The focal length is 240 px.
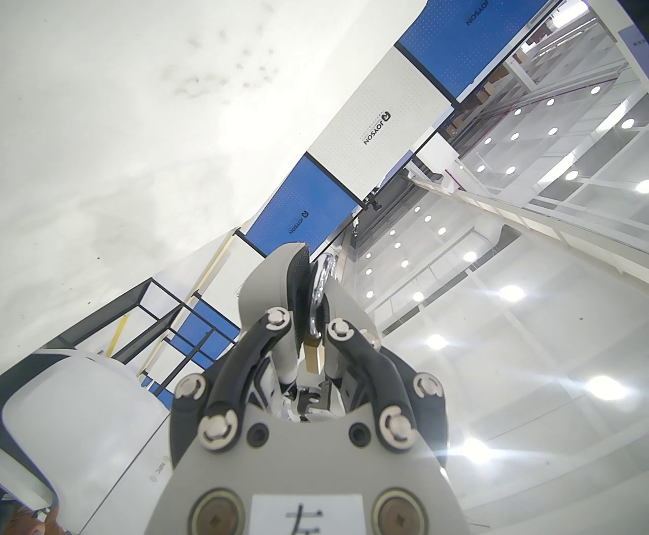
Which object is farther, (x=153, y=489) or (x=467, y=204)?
(x=467, y=204)

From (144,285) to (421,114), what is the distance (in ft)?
10.94

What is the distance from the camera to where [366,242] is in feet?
41.62

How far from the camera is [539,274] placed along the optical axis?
7467 mm

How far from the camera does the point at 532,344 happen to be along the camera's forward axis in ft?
21.98

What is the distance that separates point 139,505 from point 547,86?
16188mm

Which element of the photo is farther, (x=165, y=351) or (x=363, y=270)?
(x=363, y=270)

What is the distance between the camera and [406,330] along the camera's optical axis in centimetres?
935.5

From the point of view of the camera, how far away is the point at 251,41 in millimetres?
158

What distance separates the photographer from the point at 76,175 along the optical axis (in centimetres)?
13.0

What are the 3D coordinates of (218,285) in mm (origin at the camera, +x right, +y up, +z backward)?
(-1788, -320, -4441)

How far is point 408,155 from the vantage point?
2.83m

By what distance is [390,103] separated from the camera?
8.634 feet

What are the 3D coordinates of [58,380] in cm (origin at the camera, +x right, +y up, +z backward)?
(-40.6, -17.7, -35.1)

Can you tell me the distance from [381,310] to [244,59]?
10.89 meters

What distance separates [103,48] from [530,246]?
11.07 meters

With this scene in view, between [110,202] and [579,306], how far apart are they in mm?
9694

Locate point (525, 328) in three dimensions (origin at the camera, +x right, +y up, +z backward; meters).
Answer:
(6.369, -1.823, -7.060)

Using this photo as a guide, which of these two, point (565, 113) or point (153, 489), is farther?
point (565, 113)

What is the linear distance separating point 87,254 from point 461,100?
3368mm

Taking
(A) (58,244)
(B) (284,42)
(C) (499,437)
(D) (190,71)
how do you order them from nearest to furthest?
(D) (190,71), (A) (58,244), (B) (284,42), (C) (499,437)

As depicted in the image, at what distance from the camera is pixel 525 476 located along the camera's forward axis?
509.0cm

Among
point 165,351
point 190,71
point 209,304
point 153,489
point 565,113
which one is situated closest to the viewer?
point 190,71
